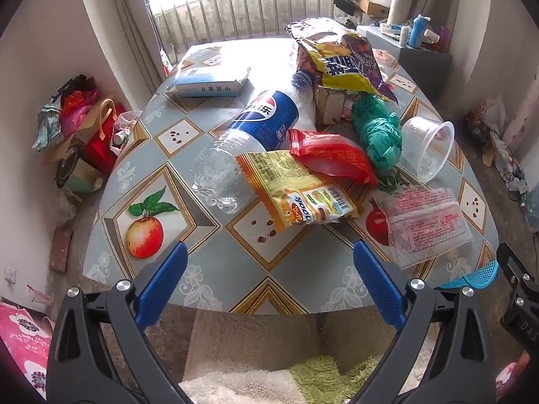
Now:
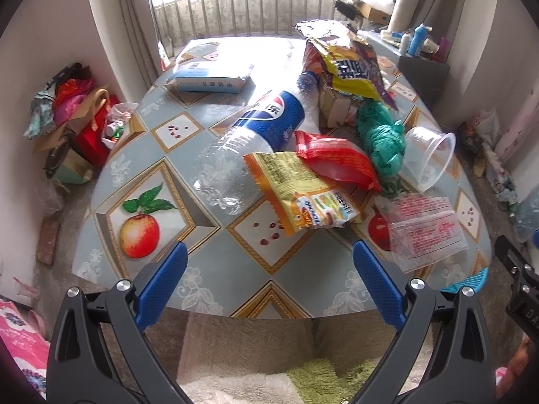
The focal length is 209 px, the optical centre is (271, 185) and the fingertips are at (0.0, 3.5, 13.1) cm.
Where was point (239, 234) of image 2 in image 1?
[237, 232]
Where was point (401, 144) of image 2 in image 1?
[397, 136]
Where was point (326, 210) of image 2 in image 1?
[318, 206]
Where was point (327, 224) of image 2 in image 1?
[319, 219]
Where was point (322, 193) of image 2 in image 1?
[315, 189]
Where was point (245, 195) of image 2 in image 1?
[239, 194]
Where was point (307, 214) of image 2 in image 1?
[297, 210]
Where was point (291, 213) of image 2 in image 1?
[281, 210]
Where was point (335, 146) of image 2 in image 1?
[328, 142]
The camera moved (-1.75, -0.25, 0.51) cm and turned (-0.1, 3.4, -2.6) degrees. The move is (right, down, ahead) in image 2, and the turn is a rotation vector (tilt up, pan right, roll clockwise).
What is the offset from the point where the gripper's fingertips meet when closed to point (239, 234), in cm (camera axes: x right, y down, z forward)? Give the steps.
Same point in image 1: (237, 232)
Lens distortion: small
With the camera's turn undone = (237, 232) rotated by (0.1, -3.4, 2.6) degrees = (222, 230)
Parallax in x = 222 - 239 = -17 px
Pixels from centre = 222 - 271 = -49 px
Depth = (focal length · move right - pixels from centre · move ahead) / parallax = (209 · (-1.75) - (-49) · 0.51) / (-17) = (-365.75 - (-24.99)) / (-17) = -340.76 / (-17) = 20.0 cm
Right of the camera ≈ -3.2 cm
Down from the camera ≈ 4.9 cm
Offset = (right, down, depth) - fingertips = (-3.2, 4.9, 20.0) - (0.0, 3.5, 13.1) = (-3.2, 1.4, 6.9) cm
Between the fingers? no
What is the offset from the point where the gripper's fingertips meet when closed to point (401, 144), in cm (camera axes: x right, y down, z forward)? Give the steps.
Same point in image 1: (397, 136)
Lens distortion: too large to triangulate
Depth ≈ 20.0 cm
Right of the camera ≈ 14.8 cm
Down from the camera ≈ -4.7 cm
Offset = (right, down, depth) - fingertips = (14.8, -4.7, 20.0) - (0.0, 3.5, 13.1) = (14.8, -8.2, 6.9) cm
Between the fingers? no
